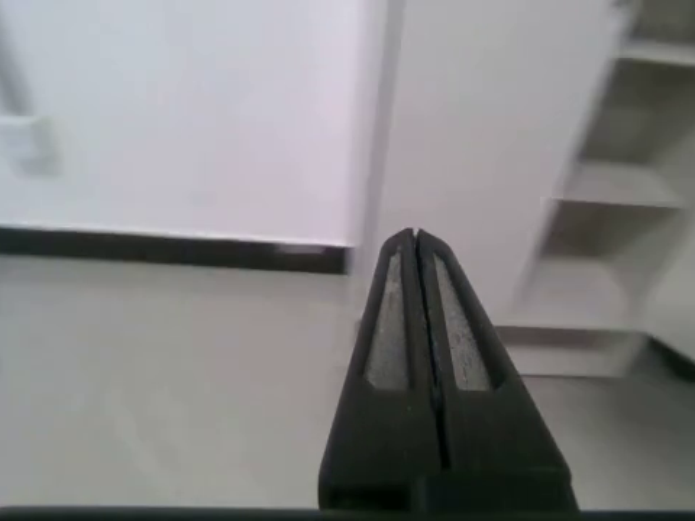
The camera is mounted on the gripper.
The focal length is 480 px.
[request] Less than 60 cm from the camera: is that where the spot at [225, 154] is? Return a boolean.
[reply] False
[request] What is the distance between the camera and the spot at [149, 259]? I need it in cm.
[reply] 105.2 cm.
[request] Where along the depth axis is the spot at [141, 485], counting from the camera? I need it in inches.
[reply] 28.8 in.
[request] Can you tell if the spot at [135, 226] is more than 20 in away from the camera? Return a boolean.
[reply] True
